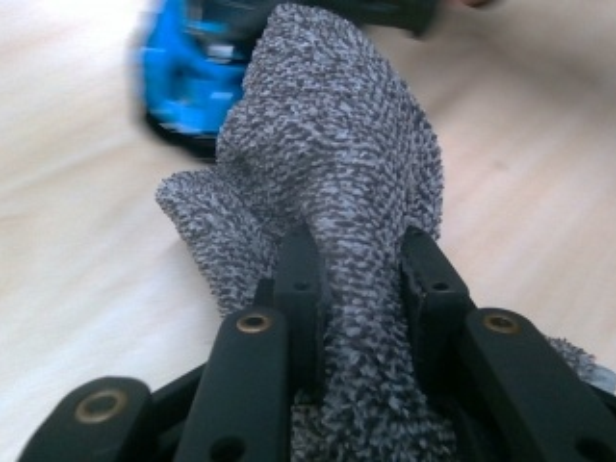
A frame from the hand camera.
What's the depth to the grey knitted cloth at (339, 174)? -> Approximately 92 millimeters.
What's the distance to point (497, 197) from the camera position? -> Roughly 189 millimeters from the viewpoint.
Let me know the depth of point (185, 160). -> I'd estimate 172 millimeters.
Which object, point (434, 83) or point (320, 243), has more distance to the camera? -> The farther one is point (434, 83).
In this picture, how far from the camera is point (27, 285)? -> Point (27, 285) sits about 145 millimeters away.
